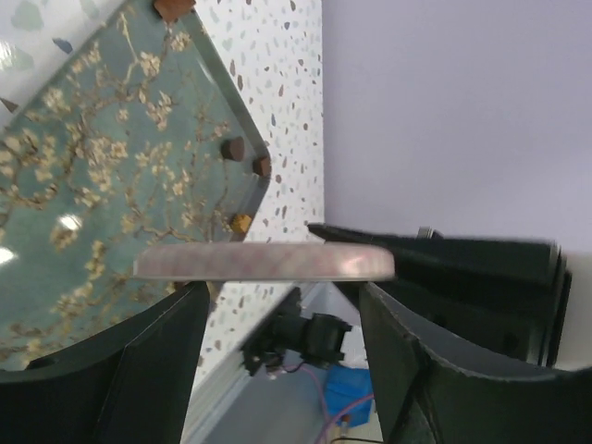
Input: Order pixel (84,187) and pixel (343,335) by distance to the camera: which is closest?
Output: pixel (84,187)
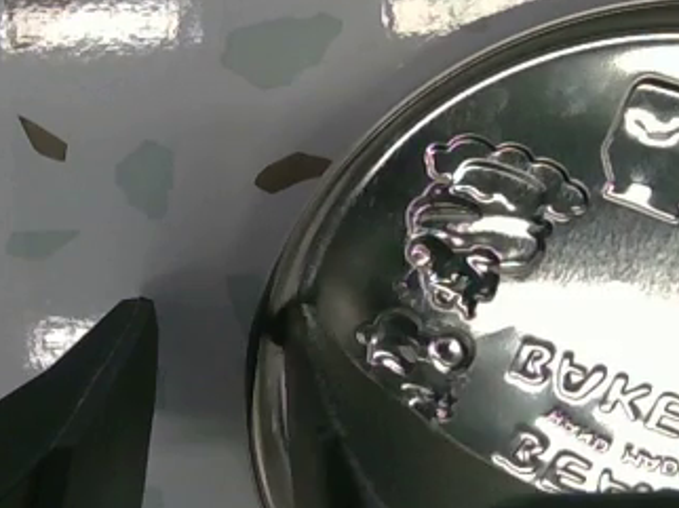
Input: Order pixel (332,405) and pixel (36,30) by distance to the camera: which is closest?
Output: pixel (332,405)
